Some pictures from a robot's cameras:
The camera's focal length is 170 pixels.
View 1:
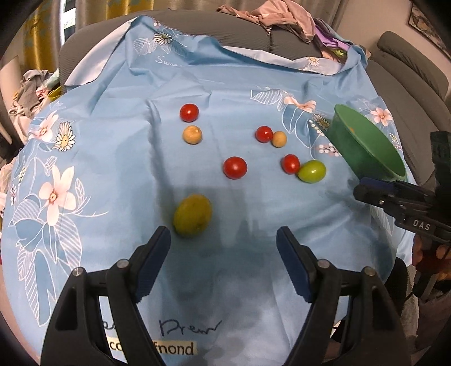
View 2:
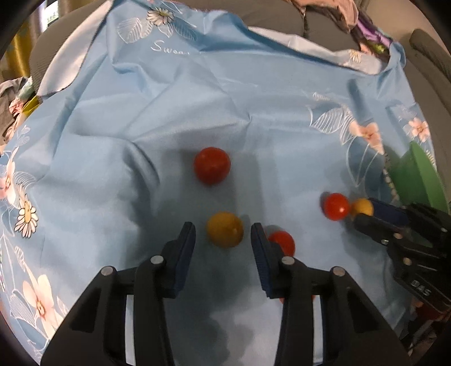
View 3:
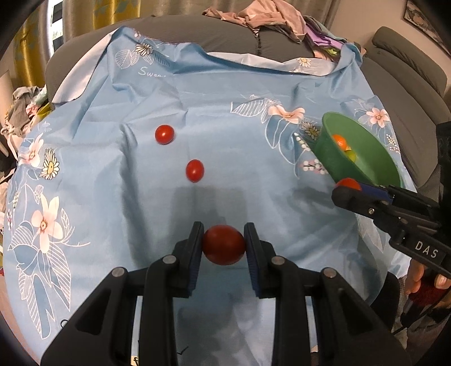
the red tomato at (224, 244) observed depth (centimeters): 10
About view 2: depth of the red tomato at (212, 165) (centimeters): 13
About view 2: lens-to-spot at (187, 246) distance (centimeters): 9
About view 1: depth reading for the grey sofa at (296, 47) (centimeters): 49
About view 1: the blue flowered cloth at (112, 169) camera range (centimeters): 19
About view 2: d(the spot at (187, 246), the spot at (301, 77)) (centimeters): 36
